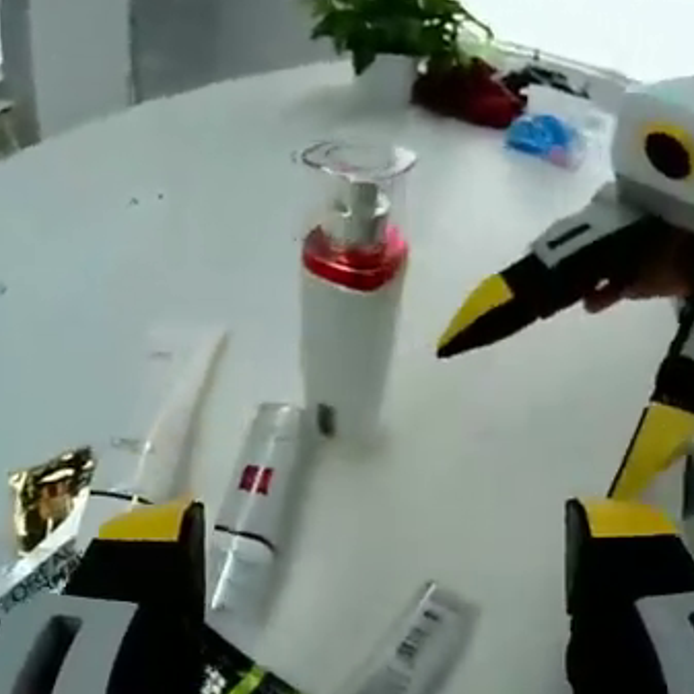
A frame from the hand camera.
If the picture were mirrored top-to-bottom, would the potted plant then sit nearer the top edge than the smaller white bottle at x=355, y=246? No
Scrolling through this picture from its upper end, which of the smaller white bottle at x=355, y=246 or the potted plant do you come across first? The potted plant
If a grayscale depth render shows close things white and distant things black, which would be blacker, the smaller white bottle at x=355, y=246 or the potted plant? The potted plant
